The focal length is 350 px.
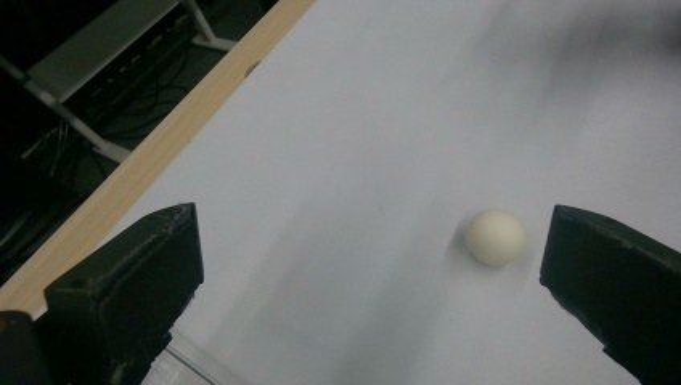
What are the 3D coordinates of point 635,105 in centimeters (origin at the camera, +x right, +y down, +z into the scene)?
(26.6, -7.9, 31.2)

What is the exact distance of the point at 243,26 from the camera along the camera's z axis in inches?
75.31

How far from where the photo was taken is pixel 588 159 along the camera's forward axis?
29.5 centimetres

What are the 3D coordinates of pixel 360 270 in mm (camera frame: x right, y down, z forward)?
(16, 64, 286)

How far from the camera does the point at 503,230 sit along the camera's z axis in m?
0.241

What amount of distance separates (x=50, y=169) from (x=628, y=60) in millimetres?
1869

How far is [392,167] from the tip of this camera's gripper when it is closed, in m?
0.227

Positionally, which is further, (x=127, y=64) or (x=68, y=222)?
(x=127, y=64)

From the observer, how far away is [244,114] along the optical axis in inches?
16.84

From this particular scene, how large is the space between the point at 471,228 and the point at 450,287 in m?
0.049

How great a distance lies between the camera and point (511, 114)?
33.8cm

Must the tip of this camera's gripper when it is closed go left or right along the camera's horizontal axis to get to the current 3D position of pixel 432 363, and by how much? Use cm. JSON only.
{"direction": "right", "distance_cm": 5.4}

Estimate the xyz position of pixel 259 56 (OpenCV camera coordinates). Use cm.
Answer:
(-12.0, -20.2, 51.5)

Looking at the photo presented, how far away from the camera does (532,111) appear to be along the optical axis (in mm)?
335

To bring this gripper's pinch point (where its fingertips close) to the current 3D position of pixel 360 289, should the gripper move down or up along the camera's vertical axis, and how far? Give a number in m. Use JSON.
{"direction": "down", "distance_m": 0.070}

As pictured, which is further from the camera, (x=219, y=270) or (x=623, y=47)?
(x=623, y=47)

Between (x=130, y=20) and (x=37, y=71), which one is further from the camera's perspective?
(x=130, y=20)

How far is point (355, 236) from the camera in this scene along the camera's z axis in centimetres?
30.4

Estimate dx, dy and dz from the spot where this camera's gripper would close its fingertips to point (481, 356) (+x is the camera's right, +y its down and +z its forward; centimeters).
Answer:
(8.6, 10.4, 12.1)

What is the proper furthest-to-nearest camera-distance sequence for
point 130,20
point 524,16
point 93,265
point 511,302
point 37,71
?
point 130,20 → point 37,71 → point 524,16 → point 511,302 → point 93,265

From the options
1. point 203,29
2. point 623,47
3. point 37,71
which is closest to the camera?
point 623,47

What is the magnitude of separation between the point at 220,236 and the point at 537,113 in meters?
0.326

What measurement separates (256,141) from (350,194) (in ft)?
0.456

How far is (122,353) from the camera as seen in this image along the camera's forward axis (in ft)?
0.194

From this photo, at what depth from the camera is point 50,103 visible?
1.313 meters

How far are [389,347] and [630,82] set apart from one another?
1.083 feet

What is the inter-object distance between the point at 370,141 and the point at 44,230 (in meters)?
1.408
